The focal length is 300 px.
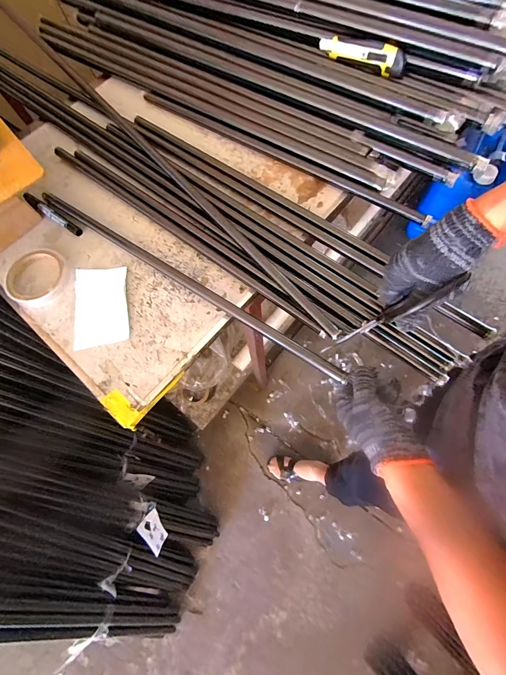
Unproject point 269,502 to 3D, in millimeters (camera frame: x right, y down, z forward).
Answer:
(59, 598, 1092)

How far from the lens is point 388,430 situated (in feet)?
1.09

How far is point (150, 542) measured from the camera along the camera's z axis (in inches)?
31.14

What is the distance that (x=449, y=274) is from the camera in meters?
0.30

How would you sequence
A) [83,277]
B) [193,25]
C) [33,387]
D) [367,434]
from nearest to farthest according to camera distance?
[367,434]
[83,277]
[193,25]
[33,387]

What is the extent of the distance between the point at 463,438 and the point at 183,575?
1032 millimetres

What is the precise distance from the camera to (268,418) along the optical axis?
119.1 cm

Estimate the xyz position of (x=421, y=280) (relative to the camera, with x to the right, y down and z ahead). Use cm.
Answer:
(17.8, -6.1, 31.9)

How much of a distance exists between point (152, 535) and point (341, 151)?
990 millimetres

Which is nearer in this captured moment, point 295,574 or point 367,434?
point 367,434

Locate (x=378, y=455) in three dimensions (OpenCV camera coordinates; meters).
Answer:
(0.136, 0.127, 0.326)

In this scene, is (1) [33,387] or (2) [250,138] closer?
(2) [250,138]

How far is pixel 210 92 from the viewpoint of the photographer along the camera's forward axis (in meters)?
0.59

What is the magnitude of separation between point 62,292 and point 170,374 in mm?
216

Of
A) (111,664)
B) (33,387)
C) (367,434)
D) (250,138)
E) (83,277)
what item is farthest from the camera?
(111,664)

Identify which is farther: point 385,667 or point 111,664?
point 111,664

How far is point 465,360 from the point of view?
39.6 cm

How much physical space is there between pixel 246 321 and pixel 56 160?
19.41 inches

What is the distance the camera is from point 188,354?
1.428 feet

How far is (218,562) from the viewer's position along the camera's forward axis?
1.04m

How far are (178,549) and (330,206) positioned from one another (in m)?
1.07

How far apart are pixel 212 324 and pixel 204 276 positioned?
82 millimetres

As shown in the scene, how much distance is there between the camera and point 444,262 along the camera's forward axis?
0.984 feet
